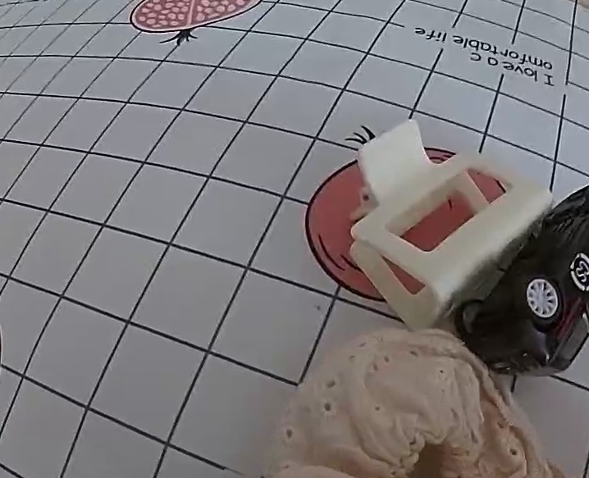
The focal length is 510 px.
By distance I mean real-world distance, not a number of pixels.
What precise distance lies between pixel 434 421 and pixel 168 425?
0.07 meters

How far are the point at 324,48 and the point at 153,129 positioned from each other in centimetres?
7.7

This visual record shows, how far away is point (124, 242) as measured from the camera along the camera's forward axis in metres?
0.16

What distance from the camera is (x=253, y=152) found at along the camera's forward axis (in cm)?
17.7

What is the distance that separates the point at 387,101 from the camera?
18.7cm

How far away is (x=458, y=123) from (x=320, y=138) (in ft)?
0.17

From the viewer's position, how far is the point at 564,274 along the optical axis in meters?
0.11

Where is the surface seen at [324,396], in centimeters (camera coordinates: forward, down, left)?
(10.7, 3.4, -0.6)

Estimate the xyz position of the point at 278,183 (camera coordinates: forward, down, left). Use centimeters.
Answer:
(16.8, -1.9, 0.6)

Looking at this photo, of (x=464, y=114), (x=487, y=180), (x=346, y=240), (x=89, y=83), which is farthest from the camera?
(x=89, y=83)

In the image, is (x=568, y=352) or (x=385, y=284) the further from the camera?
(x=385, y=284)

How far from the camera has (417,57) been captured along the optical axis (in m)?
0.20

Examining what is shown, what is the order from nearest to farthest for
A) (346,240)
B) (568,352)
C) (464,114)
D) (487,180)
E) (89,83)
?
(568,352)
(487,180)
(346,240)
(464,114)
(89,83)

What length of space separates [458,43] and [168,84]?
124 mm

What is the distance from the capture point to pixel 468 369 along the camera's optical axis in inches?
4.29

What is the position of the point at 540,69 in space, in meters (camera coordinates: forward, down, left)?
(0.200, -0.082, -0.103)

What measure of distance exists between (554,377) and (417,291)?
50 mm

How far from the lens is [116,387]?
135 millimetres

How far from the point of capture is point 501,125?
179 mm

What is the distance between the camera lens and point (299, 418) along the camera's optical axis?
0.352ft

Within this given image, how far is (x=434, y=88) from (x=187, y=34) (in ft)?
0.38

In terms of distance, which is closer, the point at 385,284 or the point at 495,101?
the point at 385,284
